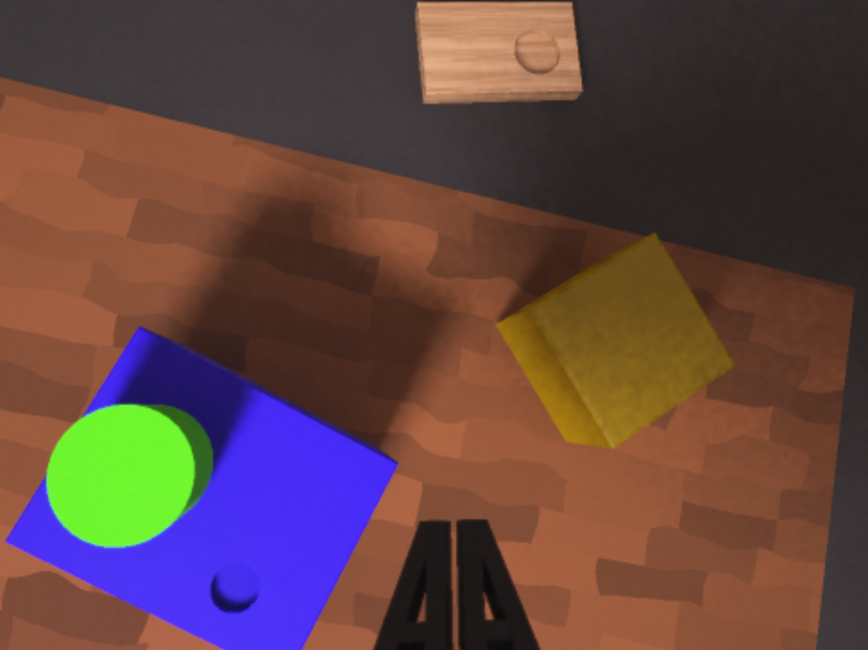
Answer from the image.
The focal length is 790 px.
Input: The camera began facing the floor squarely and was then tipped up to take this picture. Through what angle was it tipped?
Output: roughly 10°
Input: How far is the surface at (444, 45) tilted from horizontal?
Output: roughly 0°
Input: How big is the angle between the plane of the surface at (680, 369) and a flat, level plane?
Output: roughly 0°
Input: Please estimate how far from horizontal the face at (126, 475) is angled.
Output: roughly 0°
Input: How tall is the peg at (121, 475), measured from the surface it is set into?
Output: roughly 31 mm
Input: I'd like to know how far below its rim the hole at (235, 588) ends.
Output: roughly 3 mm
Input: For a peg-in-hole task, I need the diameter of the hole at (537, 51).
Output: roughly 18 mm
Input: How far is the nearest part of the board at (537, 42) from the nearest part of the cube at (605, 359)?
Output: roughly 65 mm
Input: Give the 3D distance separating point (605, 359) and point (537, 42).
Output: roughly 135 mm
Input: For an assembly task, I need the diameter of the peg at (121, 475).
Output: roughly 30 mm
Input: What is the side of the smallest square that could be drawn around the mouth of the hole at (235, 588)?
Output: roughly 12 mm
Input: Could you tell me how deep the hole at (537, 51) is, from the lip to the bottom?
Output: roughly 5 mm
